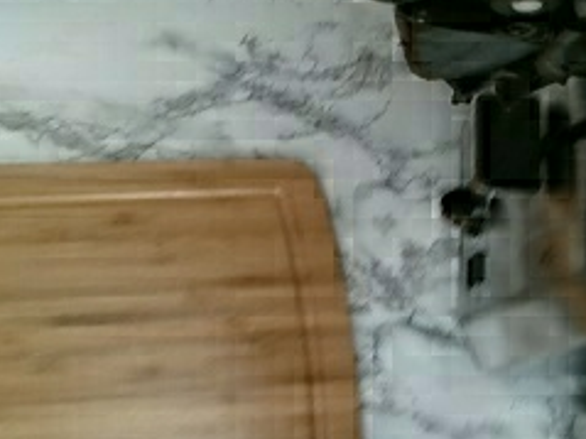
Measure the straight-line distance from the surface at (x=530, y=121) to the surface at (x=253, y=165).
roughly 17.3 cm

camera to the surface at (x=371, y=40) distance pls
roughly 46.3 cm

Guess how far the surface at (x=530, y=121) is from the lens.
roughly 29.1 cm

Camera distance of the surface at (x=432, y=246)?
roughly 43.3 cm

